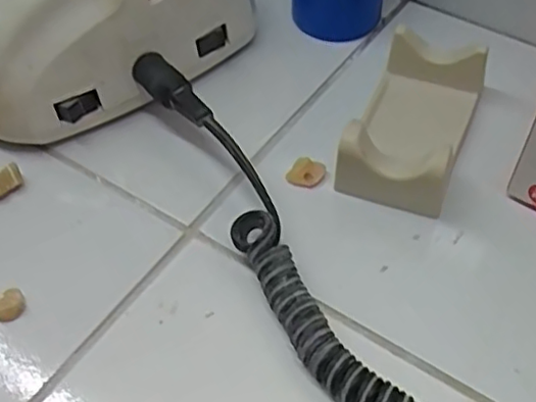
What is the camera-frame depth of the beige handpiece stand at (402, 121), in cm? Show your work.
Edge pixels: (415, 33), (360, 198)
Real size across the view ≈ 7.7 cm
Size in the image = √((415 − 360)² + (198 − 33)²) = 174 px
Focal length ≈ 650 px
Depth = focal length × real size ÷ size in the image = 650 × 7.7 ÷ 174 = 28.8 cm
